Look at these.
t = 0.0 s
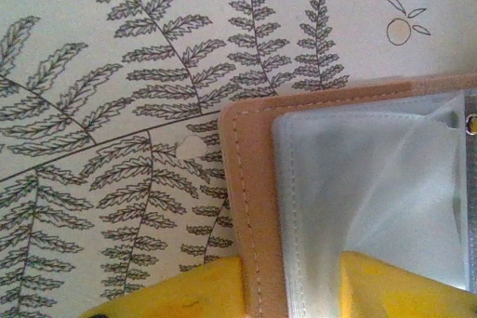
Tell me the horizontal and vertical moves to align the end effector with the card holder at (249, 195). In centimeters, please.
1.1 cm left, 2.0 cm up
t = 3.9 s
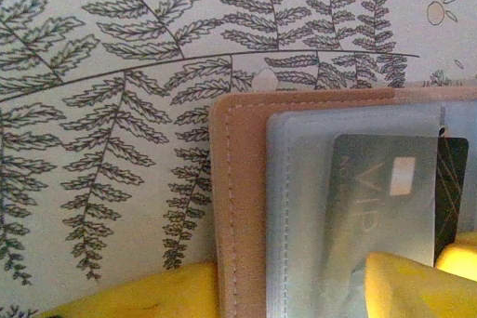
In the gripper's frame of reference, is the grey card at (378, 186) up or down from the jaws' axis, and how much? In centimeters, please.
1.6 cm up
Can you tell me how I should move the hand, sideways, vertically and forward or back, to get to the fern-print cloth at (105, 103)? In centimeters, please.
3.9 cm left, 4.6 cm up, 0.2 cm forward
